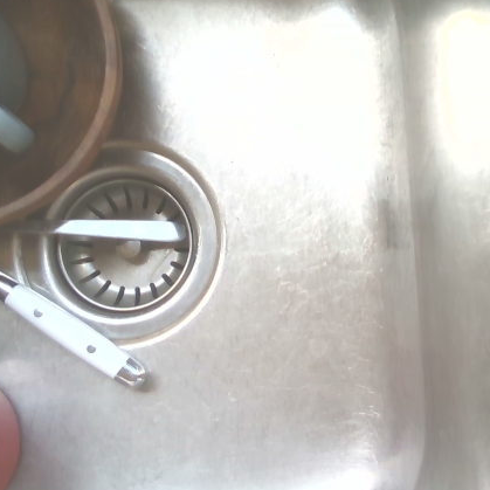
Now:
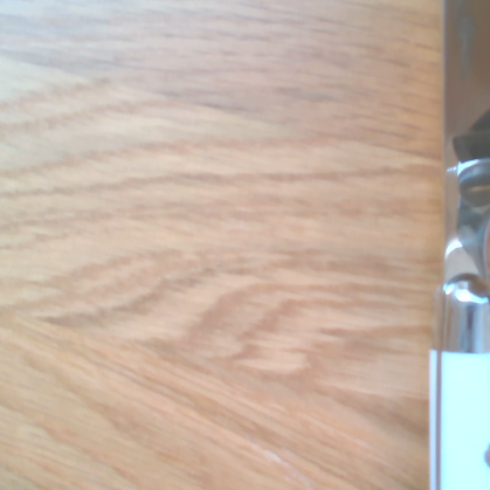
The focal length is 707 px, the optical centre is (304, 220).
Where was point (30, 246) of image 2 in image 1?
out of view
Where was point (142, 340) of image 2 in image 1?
out of view
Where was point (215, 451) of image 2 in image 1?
out of view
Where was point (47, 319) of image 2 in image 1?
out of view
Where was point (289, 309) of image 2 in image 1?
out of view
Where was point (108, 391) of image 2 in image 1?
out of view
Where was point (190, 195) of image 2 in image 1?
out of view
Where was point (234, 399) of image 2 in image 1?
out of view
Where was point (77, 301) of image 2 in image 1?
out of view
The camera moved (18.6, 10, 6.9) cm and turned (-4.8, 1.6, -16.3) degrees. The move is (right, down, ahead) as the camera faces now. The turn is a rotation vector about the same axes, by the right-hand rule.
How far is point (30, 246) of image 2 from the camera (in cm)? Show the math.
In image 1: out of view, so can't triangulate
Estimated depth: about 15.2 cm
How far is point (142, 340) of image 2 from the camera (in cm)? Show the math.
In image 1: out of view, so can't triangulate
Estimated depth: about 15.1 cm
